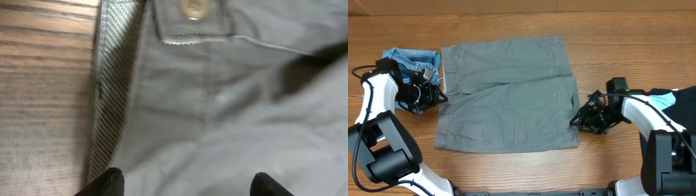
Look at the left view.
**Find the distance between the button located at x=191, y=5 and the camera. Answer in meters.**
0.146

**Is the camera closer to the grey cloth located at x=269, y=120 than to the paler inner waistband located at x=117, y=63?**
No

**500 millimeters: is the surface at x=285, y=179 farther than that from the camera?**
No

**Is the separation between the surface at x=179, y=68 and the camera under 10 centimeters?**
No

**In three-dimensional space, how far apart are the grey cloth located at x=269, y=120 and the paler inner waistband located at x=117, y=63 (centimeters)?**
12.0

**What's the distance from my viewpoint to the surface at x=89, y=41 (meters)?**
0.136

